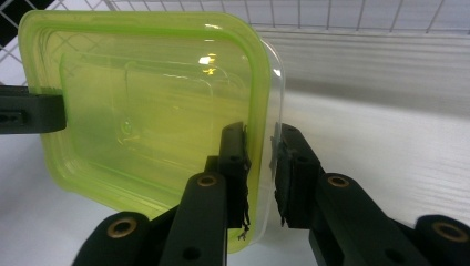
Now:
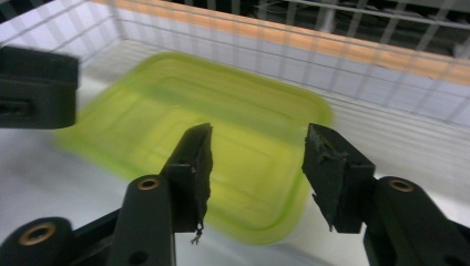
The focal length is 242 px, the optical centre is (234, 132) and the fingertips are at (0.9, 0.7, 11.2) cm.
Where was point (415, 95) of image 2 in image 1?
[428, 9]
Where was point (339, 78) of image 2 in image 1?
[335, 8]
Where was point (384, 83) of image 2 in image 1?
[389, 3]
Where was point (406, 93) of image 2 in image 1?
[417, 9]
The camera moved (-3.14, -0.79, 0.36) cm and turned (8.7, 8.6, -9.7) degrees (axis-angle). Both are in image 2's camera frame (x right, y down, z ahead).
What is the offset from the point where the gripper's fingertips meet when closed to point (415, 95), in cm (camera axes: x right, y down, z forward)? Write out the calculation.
Same point in image 1: (428, 9)
Lens distortion: small
With the camera's turn undone = (428, 9) rotated by (-8.7, -8.6, 9.7) degrees = (379, 88)
Parallax in x = 379 - 415 = -36 px
Pixels from centre = 379 - 234 = 145 px
Depth = (focal length × move right - pixels from centre × move ahead) / parallax = (242 × (-3.14) - 145 × 0.36) / (-36) = (-759.88 - 52.2) / (-36) = -812.08 / (-36) = 22.6 cm
Right of the camera ≈ 17.1 cm
Down from the camera ≈ -3.5 cm
From the fingertips = (right, down, depth) - fingertips = (17.1, -3.5, 22.6) - (0.9, 0.7, 11.2) = (16.2, -4.2, 11.4) cm
Between the fingers? no
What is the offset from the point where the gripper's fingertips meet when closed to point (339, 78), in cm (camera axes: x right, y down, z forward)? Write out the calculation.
Same point in image 1: (335, 8)
Lens distortion: small
With the camera's turn undone = (335, 8) rotated by (-8.7, -8.6, 9.7) degrees = (305, 70)
Parallax in x = 305 - 339 = -34 px
Pixels from centre = 305 - 234 = 71 px
Depth = (focal length × move right - pixels from centre × move ahead) / parallax = (242 × (-3.14) - 71 × 0.36) / (-34) = (-759.88 - 25.56) / (-34) = -785.44 / (-34) = 23.1 cm
Right of the camera ≈ 10.1 cm
Down from the camera ≈ -5.3 cm
From the fingertips = (right, down, depth) - fingertips = (10.1, -5.3, 23.1) - (0.9, 0.7, 11.2) = (9.2, -6.0, 11.9) cm
Between the fingers? no
